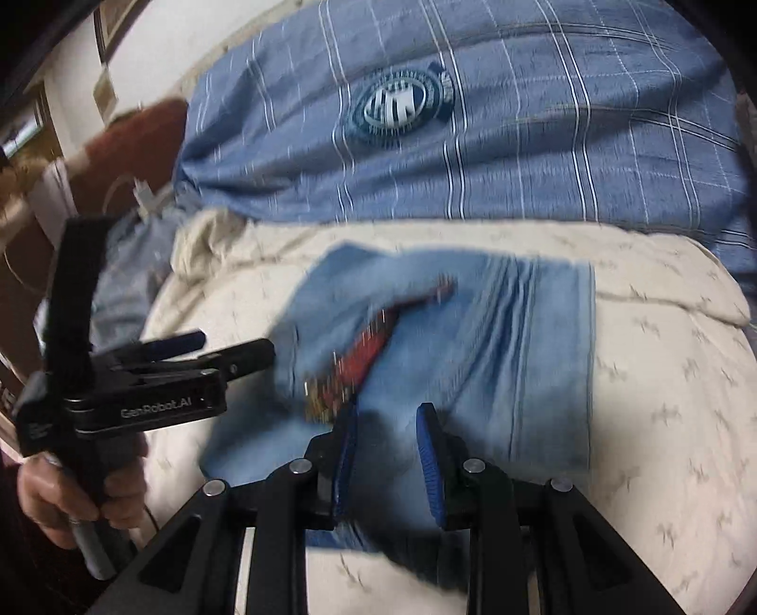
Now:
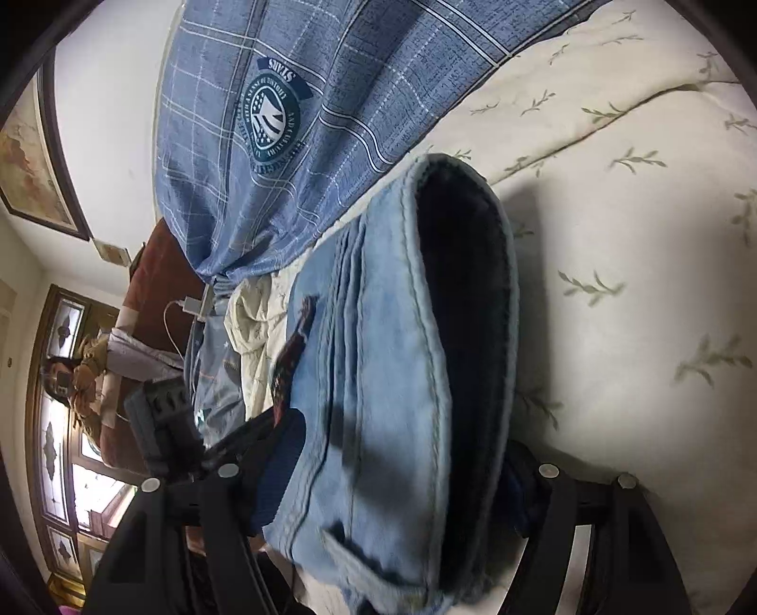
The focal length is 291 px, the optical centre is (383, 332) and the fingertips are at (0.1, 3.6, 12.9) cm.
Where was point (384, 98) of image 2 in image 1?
[494, 173]
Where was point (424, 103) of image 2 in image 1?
[524, 203]
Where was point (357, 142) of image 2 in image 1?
[445, 182]
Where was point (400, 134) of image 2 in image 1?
[489, 205]
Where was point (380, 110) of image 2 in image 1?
[484, 177]
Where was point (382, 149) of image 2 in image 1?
[467, 205]
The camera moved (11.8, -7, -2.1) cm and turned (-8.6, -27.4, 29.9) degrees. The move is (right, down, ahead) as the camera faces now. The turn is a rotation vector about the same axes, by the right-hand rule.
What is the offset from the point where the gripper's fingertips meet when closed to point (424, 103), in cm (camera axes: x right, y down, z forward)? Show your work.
Match in image 1: (524, 203)
Lens distortion: large, but it has little effect on this depth
Corrected for the turn = (524, 203) rotated by (8.6, 27.4, -29.9) degrees = (629, -55)
Shift in x = 629 - 424 = 205 px
Pixels from centre = 629 - 383 = 246 px
Depth = (focal length · move right - pixels from centre · move ahead) / shift = (291 · 11.8 - 246 · (-2.1)) / 205 = (3433.8 - (-516.6)) / 205 = 3950.4 / 205 = 19.3 cm
Right of the camera ≈ 3.5 cm
Down from the camera ≈ -19.9 cm
Offset = (right, down, depth) - fingertips = (3.5, -19.9, 19.3) - (0.1, 3.6, 12.9) = (3.4, -23.5, 6.4) cm
Between the fingers? no
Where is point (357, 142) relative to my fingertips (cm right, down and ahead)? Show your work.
Match in image 1: (445, 182)
Lens distortion: large, but it has little effect on this depth
Corrected for the turn = (445, 182) rotated by (8.6, 27.4, -29.9) degrees = (496, 32)
Shift in x = 496 - 357 = 139 px
Pixels from centre = 496 - 383 = 113 px
Depth = (focal length · move right - pixels from centre · move ahead) / shift = (291 · 11.8 - 113 · (-2.1)) / 139 = (3433.8 - (-237.3)) / 139 = 3671.1 / 139 = 26.4 cm
Right of the camera ≈ -2.9 cm
Down from the camera ≈ -20.6 cm
Offset = (right, down, depth) - fingertips = (-2.9, -20.6, 26.4) - (0.1, 3.6, 12.9) = (-3.0, -24.2, 13.5) cm
Between the fingers? no
